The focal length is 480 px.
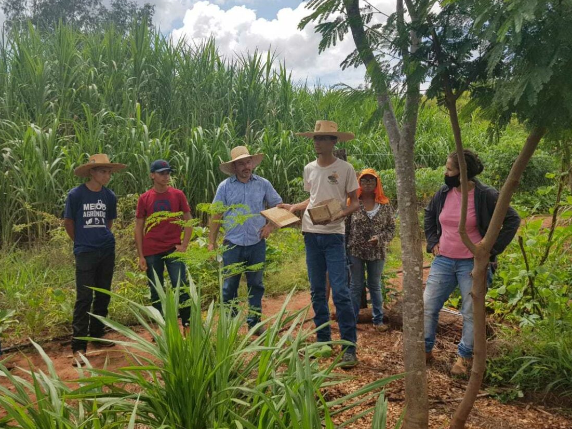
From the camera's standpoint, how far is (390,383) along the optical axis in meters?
3.32

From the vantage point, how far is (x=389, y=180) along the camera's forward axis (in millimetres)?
8637

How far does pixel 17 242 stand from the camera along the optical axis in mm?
6299

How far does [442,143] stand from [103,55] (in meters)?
7.69

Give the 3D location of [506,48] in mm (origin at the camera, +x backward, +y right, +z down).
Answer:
(-1556, 724, -544)

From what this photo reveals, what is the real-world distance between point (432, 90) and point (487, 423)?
198 centimetres

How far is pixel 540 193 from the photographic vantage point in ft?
17.3

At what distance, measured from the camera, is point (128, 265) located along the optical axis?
613 cm

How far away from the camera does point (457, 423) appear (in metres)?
2.54

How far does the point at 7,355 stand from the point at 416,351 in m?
3.66

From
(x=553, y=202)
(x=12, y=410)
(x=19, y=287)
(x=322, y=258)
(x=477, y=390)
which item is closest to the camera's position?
(x=12, y=410)

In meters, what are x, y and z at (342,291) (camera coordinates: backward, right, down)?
(-3.59, 0.42, 0.57)

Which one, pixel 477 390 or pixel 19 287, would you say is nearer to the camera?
pixel 477 390

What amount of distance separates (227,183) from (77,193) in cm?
127

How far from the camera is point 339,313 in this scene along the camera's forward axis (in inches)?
142

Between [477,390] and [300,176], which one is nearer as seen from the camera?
[477,390]

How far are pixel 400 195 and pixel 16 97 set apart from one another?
24.6 feet

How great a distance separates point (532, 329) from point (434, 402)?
3.91 feet

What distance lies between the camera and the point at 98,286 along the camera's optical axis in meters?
4.25

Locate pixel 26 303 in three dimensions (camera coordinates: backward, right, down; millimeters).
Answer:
(-4955, -2658, 913)

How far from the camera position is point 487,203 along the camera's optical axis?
327 cm

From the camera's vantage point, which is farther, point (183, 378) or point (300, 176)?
point (300, 176)

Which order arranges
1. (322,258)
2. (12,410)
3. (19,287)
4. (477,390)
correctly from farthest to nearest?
(19,287) > (322,258) > (477,390) > (12,410)
